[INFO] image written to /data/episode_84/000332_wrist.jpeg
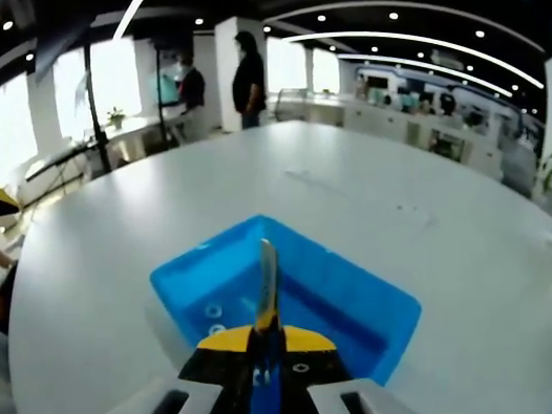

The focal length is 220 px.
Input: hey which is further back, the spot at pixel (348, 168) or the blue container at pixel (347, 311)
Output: The spot at pixel (348, 168)
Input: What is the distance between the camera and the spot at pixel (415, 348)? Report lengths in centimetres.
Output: 13.4 cm
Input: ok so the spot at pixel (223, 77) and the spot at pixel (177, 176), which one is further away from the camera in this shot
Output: The spot at pixel (223, 77)
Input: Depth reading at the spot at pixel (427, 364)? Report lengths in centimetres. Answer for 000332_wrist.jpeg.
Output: 11.8 cm
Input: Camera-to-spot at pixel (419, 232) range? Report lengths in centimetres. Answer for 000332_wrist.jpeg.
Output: 27.5 cm
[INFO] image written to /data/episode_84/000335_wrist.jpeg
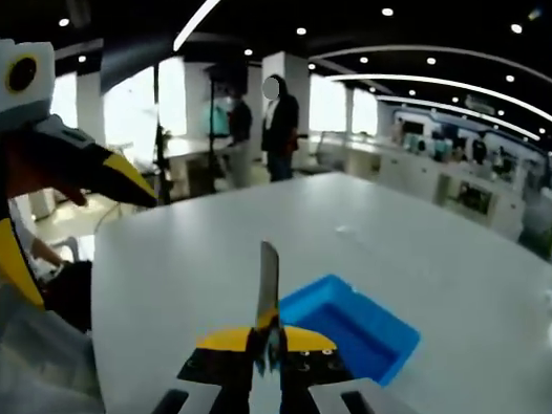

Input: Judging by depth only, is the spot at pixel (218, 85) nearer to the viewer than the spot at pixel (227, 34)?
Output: Yes
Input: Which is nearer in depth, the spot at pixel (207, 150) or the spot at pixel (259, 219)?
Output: The spot at pixel (259, 219)
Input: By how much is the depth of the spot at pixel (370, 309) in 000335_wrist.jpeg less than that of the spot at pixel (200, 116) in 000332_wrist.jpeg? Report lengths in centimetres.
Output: 180.2 cm
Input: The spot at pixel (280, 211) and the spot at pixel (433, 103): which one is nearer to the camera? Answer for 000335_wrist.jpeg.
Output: The spot at pixel (280, 211)
